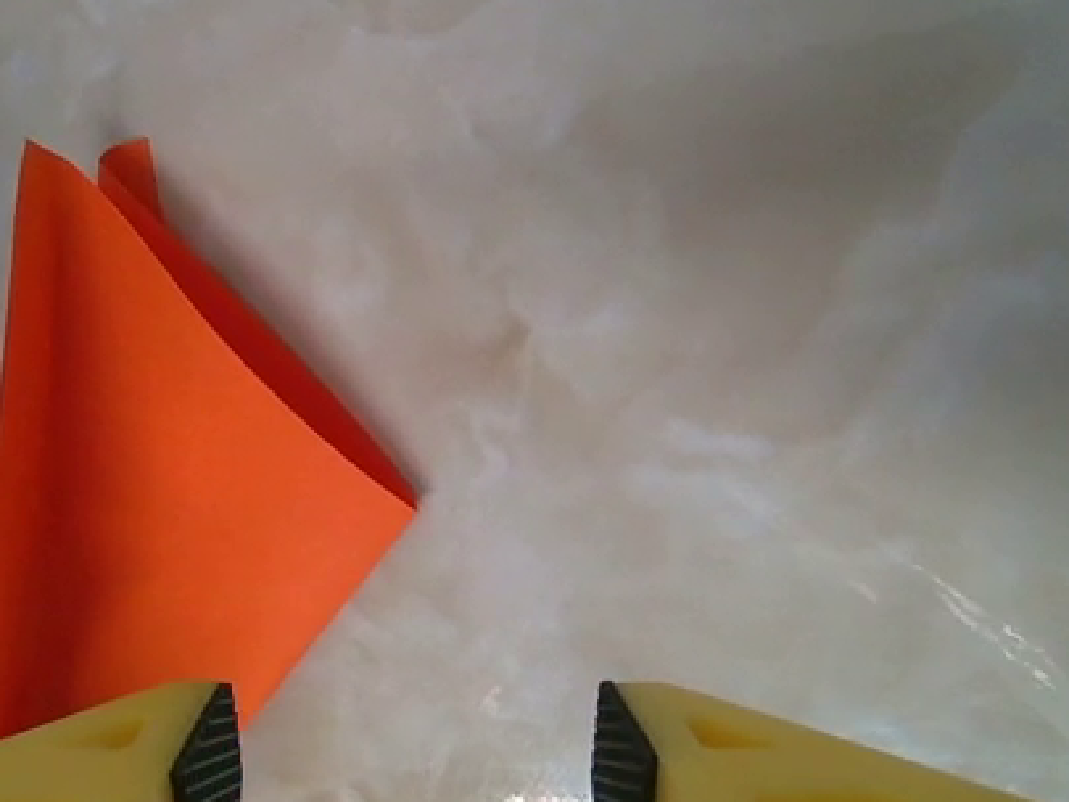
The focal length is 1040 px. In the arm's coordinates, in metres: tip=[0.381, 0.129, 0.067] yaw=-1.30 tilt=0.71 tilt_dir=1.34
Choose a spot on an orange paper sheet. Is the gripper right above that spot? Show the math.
Orange paper sheet: at (191, 502)
Spot straight below the gripper: (670, 562)
Error right in the picture ≈ -0.087 m
Error up in the picture ≈ -0.005 m (as if seen from straight overhead; perspective puts the point's pixel above the landing spot)
Picture right, in the arm's axes = (cos(yaw), sin(yaw)) = (cos(-1.30), sin(-1.30)) = (0.267, -0.964)
Picture up, in the arm's axes = (-sin(yaw), cos(yaw)) = (0.964, 0.267)
Move = error right × picture right + error up × picture up = -0.087 × (0.267, -0.964) + (-0.005) × (0.964, 0.267) = (-0.028, 0.083) m
Target = tip + move = (0.381, 0.129) + (-0.028, 0.083) = (0.353, 0.212) m
Distance to move = √((-0.028)² + 0.083²) = 0.088 m
Lined up (within 0.02 m)? 0.088 ≥ 0.02, so no
